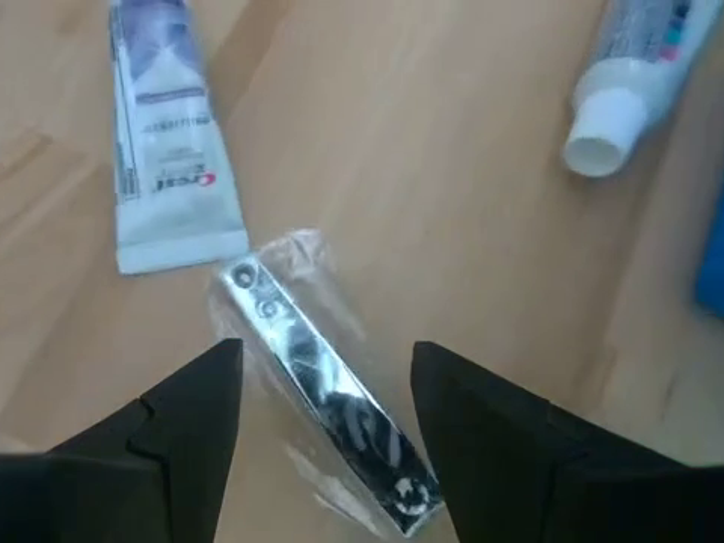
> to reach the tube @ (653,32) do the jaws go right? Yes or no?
yes
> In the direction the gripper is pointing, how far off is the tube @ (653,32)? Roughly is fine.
2 in
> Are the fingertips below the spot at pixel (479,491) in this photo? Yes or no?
no
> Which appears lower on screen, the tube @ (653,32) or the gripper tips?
the gripper tips
